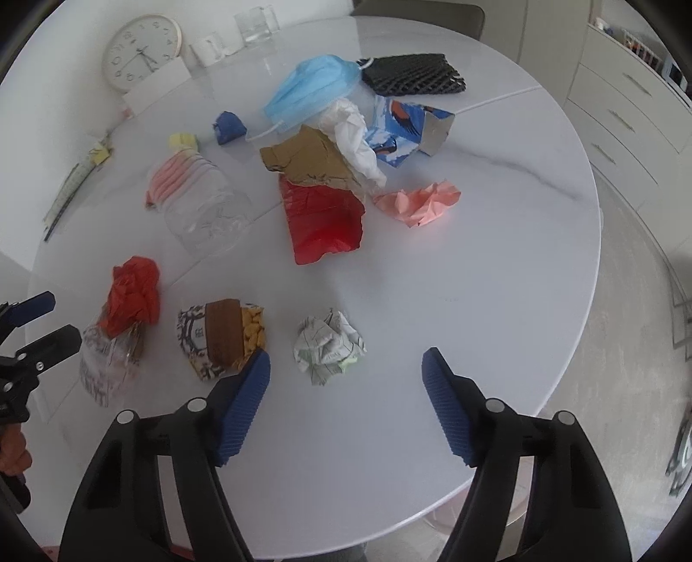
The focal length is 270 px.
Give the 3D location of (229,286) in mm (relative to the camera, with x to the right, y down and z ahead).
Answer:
(-85, 1, 185)

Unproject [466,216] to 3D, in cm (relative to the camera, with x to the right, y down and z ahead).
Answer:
(9.0, -5.1, 17.9)

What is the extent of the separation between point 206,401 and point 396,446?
10.8cm

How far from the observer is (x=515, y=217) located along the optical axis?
0.568 ft

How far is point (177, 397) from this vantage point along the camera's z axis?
6.18 inches

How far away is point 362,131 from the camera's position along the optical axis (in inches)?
5.23

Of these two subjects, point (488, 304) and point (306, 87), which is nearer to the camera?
point (488, 304)

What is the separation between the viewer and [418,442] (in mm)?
129

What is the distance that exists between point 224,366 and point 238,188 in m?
0.162

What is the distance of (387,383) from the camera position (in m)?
0.145

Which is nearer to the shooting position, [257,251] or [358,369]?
[358,369]

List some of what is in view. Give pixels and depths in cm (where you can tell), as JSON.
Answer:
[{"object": "blue mask", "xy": [312, 87], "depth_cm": 22.7}, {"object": "clock", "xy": [141, 52]}, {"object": "clear plastic bottle", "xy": [203, 208]}, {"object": "blue carton", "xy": [407, 130], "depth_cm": 17.9}, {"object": "crumpled white printed paper ball", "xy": [329, 346], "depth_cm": 13.6}]

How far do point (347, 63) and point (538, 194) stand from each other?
0.254 m

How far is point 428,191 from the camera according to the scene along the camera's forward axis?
16.7cm

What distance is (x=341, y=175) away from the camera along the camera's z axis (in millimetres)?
145

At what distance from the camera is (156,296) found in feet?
0.603

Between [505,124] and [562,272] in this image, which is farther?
[505,124]

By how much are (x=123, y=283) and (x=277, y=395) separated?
5.92 inches
